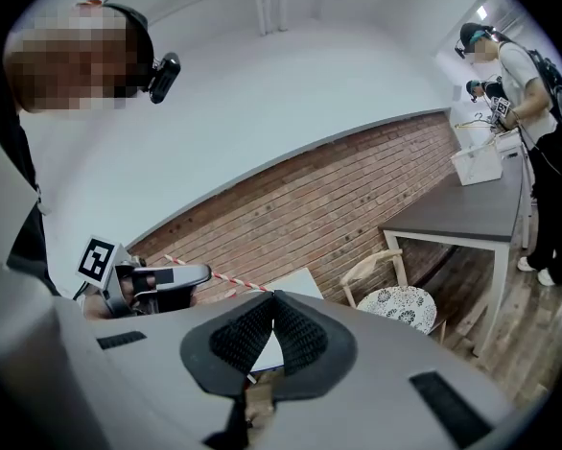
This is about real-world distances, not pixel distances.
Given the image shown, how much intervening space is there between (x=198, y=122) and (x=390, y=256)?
149.4cm

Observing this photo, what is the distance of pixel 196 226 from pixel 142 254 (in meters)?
0.633

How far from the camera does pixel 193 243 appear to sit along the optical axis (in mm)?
948

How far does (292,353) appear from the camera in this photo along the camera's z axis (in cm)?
7.5

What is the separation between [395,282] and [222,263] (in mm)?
1397

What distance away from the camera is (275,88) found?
78.9 centimetres

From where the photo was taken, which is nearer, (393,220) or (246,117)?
(246,117)

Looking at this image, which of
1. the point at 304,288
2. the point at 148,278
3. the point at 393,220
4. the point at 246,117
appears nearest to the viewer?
the point at 148,278

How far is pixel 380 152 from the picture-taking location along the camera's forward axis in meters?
0.964

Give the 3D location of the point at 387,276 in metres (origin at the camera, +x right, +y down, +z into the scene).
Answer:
(0.872, 0.426, 1.005)

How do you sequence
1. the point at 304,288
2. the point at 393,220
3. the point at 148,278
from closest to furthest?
the point at 148,278 < the point at 304,288 < the point at 393,220

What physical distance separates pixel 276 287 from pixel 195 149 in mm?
1034

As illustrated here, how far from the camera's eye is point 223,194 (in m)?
0.942

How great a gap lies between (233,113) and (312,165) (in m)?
0.648

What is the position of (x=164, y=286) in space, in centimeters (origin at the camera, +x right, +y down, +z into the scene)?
(-15.2, 8.3, 15.0)

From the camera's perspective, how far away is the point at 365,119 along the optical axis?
814mm

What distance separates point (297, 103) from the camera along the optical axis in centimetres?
79.9

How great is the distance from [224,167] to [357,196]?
91.8 cm

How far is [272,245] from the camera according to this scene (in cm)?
96.1

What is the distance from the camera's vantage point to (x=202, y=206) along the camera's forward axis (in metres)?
0.941

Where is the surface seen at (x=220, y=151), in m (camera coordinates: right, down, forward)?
(-0.378, -0.461, 0.792)

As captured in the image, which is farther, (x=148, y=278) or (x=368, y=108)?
(x=368, y=108)

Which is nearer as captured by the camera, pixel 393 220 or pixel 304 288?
pixel 304 288
